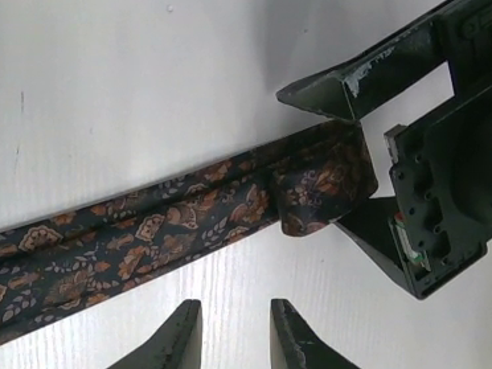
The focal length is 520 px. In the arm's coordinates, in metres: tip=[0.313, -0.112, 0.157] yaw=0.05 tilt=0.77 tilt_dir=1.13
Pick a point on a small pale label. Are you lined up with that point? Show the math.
Small pale label: pixel (404, 237)
Where the gripper would land if lowered straight down: (125, 224)
Error right in the image ≈ 0.113 m
Error up in the image ≈ -0.003 m
Image right, in the arm's axes = (cos(yaw), sin(yaw)) = (cos(0.05), sin(0.05)) = (0.999, 0.050)
Image up, in the arm's axes = (-sin(yaw), cos(yaw)) = (-0.050, 0.999)
Move = error right · image right + error up · image up = 0.113 · (0.999, 0.050) + (-0.003) · (-0.050, 0.999) = (0.113, 0.003) m
Goal = tip + move = (0.313, -0.112) + (0.113, 0.003) = (0.426, -0.109) m
Distance to move = √(0.113² + 0.003²) = 0.113 m
Lined up (within 0.02 m)? 0.113 ≥ 0.02, so no
